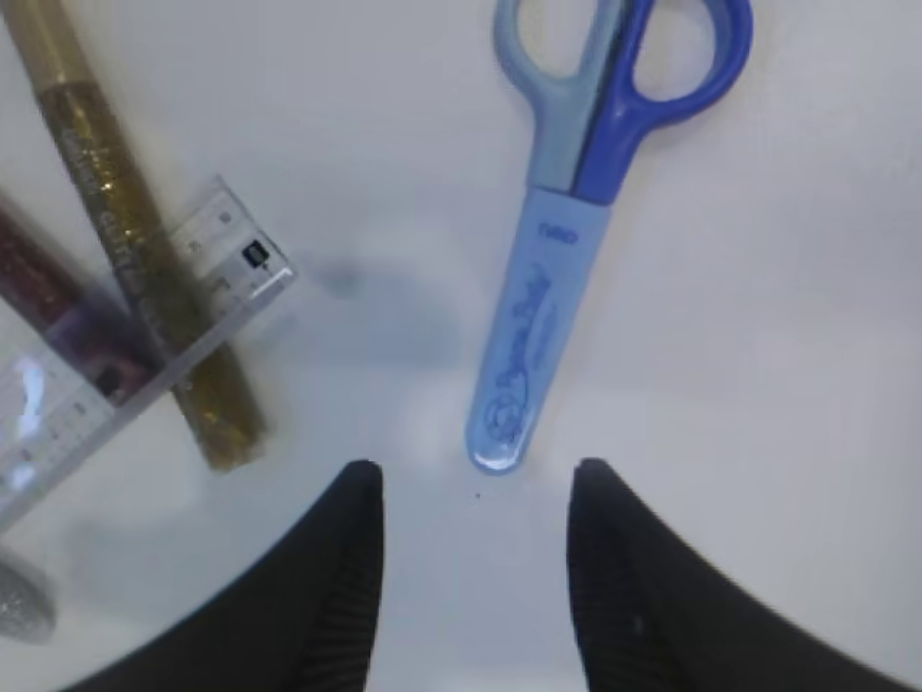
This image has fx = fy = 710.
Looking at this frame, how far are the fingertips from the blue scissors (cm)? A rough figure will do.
Approximately 9 centimetres

